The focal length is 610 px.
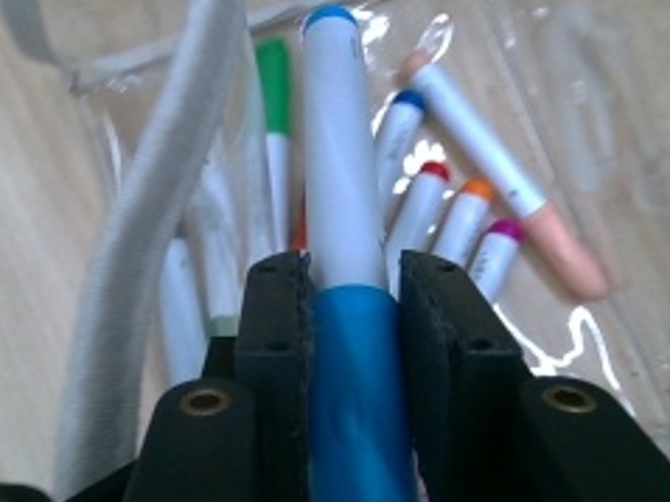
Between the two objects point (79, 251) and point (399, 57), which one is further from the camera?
point (399, 57)

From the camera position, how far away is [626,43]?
1.009 ft

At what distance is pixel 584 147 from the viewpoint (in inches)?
11.52

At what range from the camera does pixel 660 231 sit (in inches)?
11.37

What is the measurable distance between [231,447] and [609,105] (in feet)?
0.95

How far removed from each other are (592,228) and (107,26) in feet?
0.79

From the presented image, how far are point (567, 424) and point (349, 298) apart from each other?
1.68 inches

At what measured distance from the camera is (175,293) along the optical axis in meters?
0.24

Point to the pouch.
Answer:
(172, 175)

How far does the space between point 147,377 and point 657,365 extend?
0.22 metres

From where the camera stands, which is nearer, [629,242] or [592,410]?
[592,410]

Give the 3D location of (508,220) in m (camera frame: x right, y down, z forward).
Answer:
(0.075, -0.013, 0.271)

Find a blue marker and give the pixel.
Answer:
(346, 203)

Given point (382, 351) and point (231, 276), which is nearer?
point (382, 351)

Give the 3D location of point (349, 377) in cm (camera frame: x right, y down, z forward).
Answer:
(0.2, 1.9, 9.2)

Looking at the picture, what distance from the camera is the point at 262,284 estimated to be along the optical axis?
0.09m

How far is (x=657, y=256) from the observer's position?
28.6 cm

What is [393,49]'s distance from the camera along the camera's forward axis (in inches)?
11.39

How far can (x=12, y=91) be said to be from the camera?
261mm
